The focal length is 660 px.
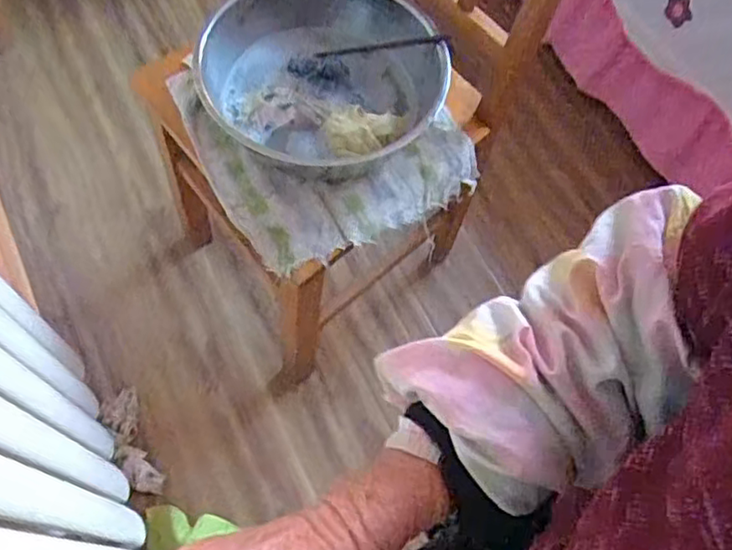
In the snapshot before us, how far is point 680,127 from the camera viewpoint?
1199mm

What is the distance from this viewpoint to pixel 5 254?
1.270 metres

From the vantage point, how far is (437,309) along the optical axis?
1294 millimetres

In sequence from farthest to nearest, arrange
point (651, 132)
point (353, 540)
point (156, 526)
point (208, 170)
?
point (651, 132) > point (156, 526) > point (208, 170) > point (353, 540)

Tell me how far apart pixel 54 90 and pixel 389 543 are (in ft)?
4.898

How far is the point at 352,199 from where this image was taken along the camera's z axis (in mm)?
859

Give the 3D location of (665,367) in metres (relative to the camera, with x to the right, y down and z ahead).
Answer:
(0.127, 0.039, 0.280)

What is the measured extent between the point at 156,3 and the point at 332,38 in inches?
39.00

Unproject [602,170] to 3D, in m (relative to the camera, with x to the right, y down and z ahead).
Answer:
(0.484, -0.213, 1.343)

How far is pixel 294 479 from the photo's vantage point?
3.752 feet

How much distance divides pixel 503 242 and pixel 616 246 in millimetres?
1181

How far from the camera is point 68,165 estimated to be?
4.540 feet

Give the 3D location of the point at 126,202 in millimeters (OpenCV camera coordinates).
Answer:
(-495, -150, 1355)

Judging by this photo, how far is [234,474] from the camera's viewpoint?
113.2 centimetres

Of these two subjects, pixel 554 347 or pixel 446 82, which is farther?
pixel 446 82

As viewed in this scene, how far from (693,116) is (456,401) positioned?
107.6cm

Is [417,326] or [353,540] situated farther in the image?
[417,326]

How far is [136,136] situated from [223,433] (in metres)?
0.703

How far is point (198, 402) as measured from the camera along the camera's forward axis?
46.56 inches

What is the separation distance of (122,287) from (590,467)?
1150 millimetres

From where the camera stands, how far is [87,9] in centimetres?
162.3

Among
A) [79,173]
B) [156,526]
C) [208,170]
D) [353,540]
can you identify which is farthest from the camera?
[79,173]

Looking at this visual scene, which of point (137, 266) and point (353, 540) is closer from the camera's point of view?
point (353, 540)
